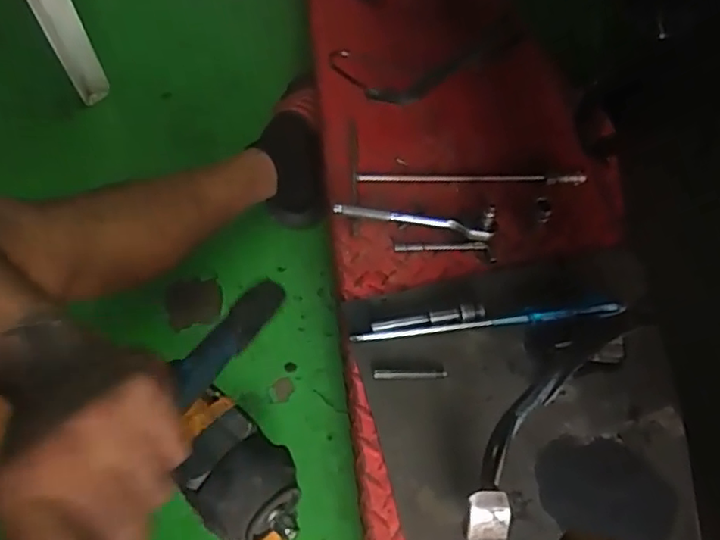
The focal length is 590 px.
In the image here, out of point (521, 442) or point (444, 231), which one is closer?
point (521, 442)

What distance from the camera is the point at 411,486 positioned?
565 mm

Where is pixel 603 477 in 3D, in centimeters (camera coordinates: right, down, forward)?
(23.0, 19.7, 57.4)

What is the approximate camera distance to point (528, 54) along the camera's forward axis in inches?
28.01

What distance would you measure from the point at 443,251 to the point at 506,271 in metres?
0.076

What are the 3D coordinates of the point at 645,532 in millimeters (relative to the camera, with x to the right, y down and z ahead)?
(257, 238, 547)

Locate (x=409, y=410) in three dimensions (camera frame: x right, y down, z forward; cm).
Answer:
(4.9, 14.2, 60.1)

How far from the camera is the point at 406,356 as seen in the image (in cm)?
62.9

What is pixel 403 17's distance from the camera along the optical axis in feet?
3.136

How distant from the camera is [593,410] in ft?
2.001

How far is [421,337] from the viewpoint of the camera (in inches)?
25.15

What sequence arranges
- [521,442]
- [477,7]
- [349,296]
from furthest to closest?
1. [477,7]
2. [349,296]
3. [521,442]

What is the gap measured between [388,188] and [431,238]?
10.0cm

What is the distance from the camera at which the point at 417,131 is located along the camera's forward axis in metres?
0.812

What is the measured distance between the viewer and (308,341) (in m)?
0.798

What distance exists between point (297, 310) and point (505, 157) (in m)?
0.356

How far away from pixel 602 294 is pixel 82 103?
927mm

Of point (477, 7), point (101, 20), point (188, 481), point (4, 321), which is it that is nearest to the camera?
point (4, 321)

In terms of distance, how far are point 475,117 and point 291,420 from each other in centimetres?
46.1

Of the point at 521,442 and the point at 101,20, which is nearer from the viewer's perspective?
the point at 521,442

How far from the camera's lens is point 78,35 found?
38.76 inches

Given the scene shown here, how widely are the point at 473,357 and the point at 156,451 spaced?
1.398 feet

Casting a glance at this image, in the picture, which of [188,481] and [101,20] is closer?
[188,481]
